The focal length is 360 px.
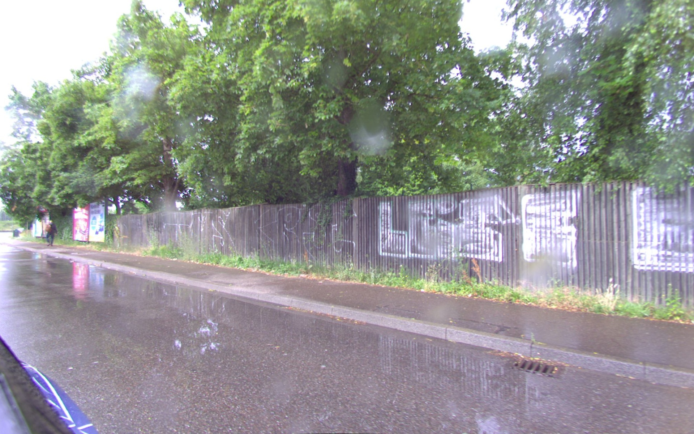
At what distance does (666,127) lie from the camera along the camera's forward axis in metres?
4.76

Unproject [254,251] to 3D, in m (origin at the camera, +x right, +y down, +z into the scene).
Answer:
(-2.91, 1.18, 12.06)

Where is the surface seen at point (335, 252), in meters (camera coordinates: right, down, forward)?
(-0.16, 0.94, 9.41)

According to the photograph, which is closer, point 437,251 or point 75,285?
point 437,251

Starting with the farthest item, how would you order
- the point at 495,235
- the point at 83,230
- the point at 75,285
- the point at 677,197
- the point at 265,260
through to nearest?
the point at 83,230 > the point at 265,260 > the point at 75,285 > the point at 495,235 > the point at 677,197

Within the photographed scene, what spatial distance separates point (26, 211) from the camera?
99.6 feet

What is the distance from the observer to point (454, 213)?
294 inches

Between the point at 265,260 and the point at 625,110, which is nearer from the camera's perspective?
the point at 625,110

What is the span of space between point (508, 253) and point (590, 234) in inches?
53.0

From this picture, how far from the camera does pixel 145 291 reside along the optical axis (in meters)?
18.0

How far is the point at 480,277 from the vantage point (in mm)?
7060

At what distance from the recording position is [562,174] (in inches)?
248

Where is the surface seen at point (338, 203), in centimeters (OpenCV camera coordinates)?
(-9, -33, 958)

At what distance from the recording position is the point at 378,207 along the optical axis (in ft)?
28.7

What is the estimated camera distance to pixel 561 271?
617 centimetres

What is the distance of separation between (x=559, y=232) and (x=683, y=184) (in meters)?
1.73

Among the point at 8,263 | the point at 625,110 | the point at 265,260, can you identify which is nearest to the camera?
the point at 625,110

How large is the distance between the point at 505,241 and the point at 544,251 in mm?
664

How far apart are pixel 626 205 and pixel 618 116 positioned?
1.36 meters

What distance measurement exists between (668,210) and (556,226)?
1.47m

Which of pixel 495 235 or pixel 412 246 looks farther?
pixel 412 246

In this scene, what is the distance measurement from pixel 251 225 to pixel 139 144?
28.9 feet

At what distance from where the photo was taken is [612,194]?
18.9ft
